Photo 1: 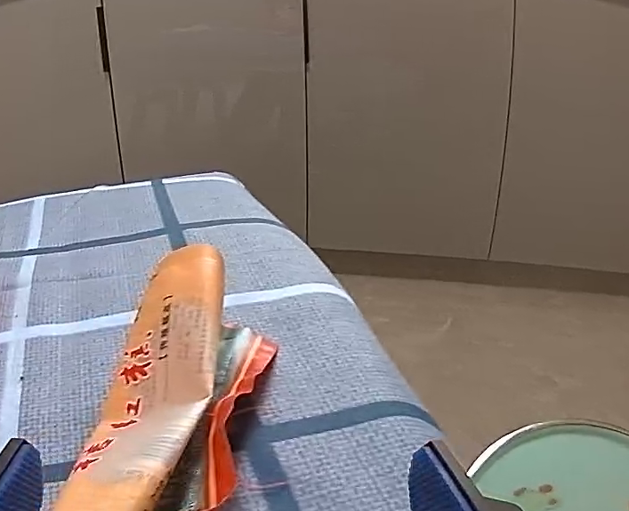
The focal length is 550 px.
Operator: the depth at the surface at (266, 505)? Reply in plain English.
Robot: Maybe 184 mm.
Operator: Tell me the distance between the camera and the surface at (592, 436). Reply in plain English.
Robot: It's about 350 mm away.
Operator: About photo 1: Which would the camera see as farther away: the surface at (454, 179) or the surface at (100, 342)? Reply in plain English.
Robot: Farther: the surface at (454, 179)
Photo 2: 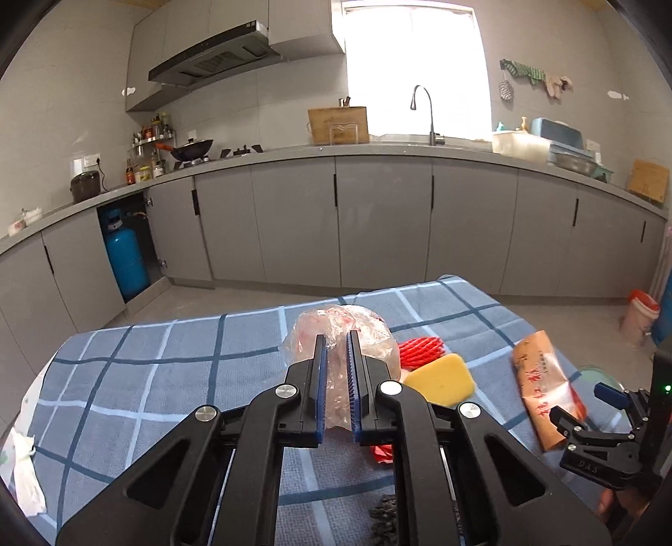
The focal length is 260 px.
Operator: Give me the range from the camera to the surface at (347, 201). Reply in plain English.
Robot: I'd say 1141 mm.
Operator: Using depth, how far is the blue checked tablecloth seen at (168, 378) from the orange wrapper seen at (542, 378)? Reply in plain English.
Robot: Around 488 mm.
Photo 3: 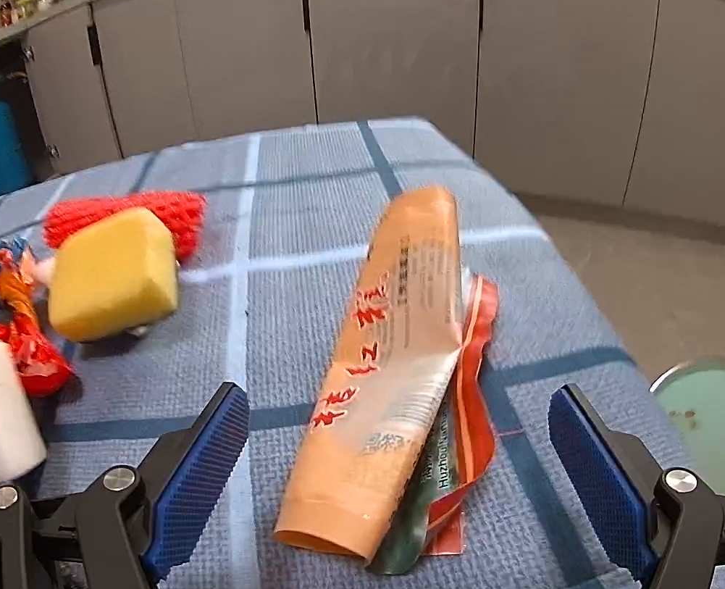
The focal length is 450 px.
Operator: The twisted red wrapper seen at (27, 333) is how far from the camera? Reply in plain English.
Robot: It's 195 mm away.
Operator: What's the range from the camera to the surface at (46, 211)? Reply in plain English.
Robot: The surface at (46, 211) sits about 337 mm away.
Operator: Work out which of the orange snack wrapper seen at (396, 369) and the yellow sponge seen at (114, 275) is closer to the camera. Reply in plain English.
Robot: The orange snack wrapper is the nearer one.
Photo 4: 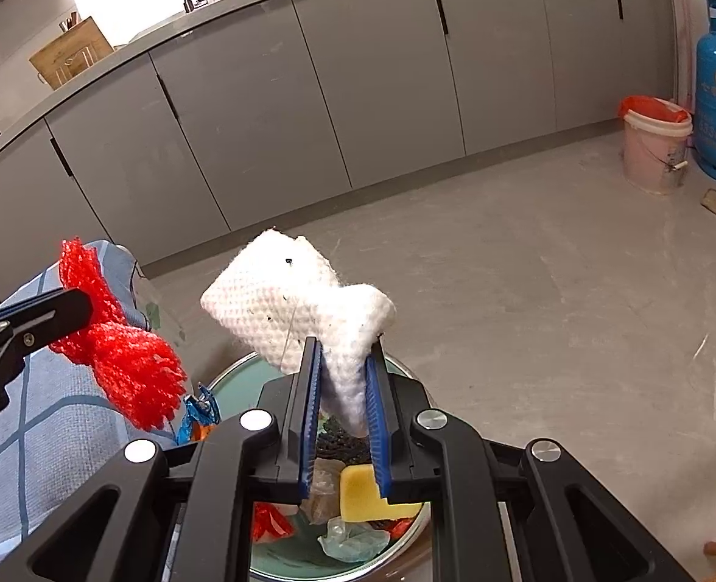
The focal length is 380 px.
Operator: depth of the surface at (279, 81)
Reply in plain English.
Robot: It's roughly 914 mm from the lens.
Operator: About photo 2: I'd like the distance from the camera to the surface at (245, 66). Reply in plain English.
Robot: Its depth is about 1313 mm.
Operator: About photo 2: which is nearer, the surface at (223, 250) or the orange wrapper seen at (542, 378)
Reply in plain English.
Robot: The orange wrapper seen at (542, 378) is in front.
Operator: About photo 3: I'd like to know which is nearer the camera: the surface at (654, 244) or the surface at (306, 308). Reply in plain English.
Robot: The surface at (306, 308), by the look of it.
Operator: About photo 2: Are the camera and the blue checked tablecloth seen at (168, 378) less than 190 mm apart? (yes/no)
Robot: no
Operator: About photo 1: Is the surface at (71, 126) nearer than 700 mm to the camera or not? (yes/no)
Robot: no
